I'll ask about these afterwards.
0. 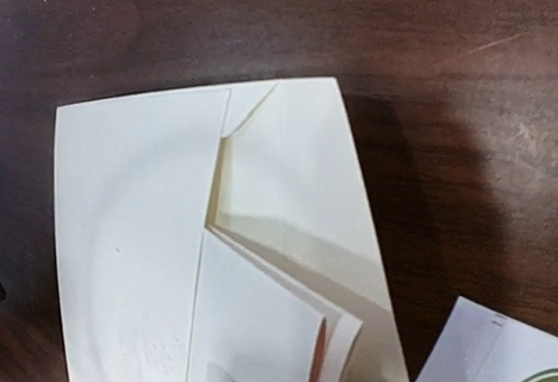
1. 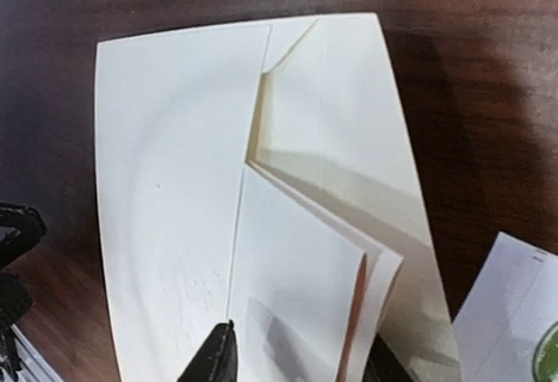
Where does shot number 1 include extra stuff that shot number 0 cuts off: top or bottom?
Bottom
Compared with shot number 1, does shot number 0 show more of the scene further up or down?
Up
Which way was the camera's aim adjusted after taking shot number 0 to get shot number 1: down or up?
Down
